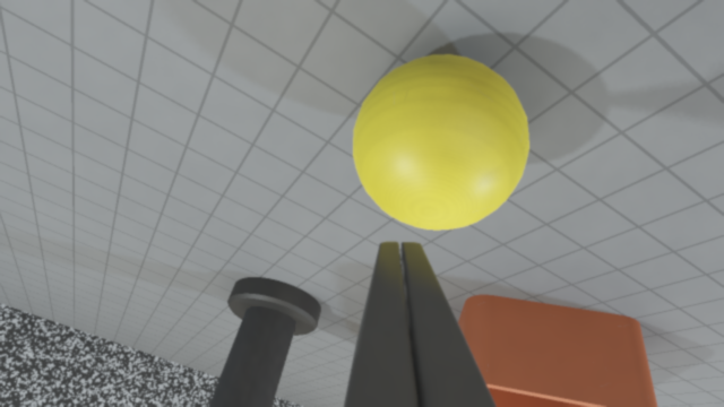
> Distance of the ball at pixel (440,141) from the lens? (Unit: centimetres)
12.8 cm
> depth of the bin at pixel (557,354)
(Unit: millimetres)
286 mm
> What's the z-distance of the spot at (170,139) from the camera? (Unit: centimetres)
24.5 cm
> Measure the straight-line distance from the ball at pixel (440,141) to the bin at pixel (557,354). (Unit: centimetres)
23.0 cm
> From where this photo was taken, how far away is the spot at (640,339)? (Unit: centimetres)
29.2 cm
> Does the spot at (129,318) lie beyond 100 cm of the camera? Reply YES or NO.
NO
